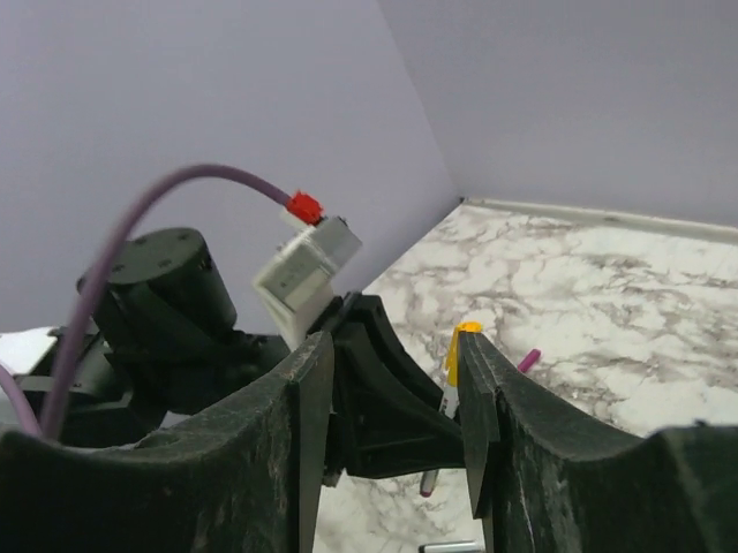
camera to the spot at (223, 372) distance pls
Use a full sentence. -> From the look of it, the spot at (223, 372) is 30.6 centimeters from the camera.
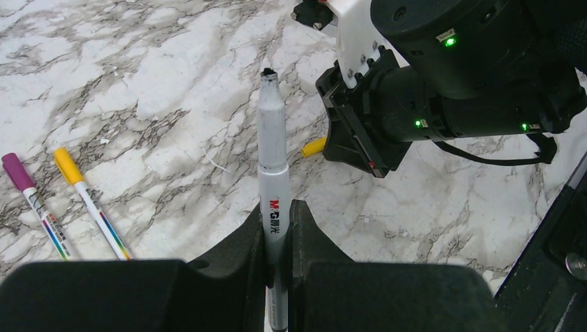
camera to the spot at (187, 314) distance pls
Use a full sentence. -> From the look of it, the spot at (187, 314) is 3.3 centimeters from the camera.
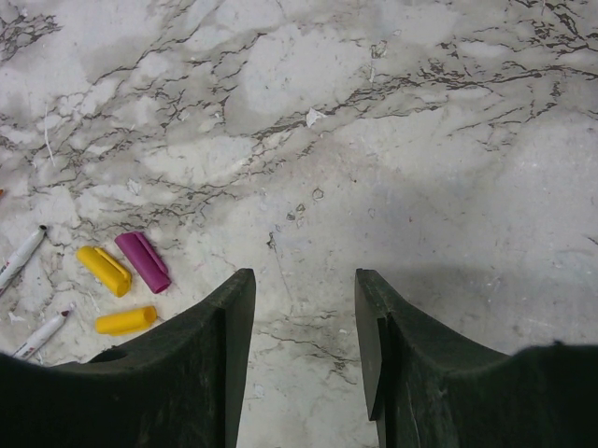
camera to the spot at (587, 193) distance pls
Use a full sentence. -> From the look of it, the spot at (587, 193) is 15.0 centimeters from the camera.
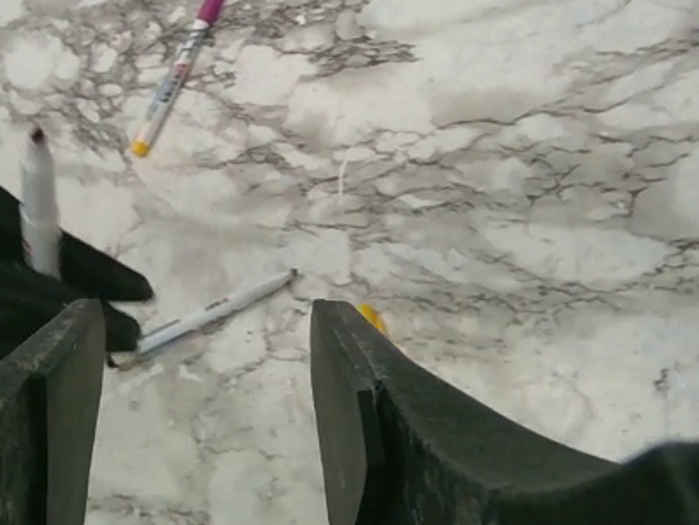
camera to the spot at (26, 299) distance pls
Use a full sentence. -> From the look of it, the spot at (26, 299) is 20.1 centimeters from the camera.
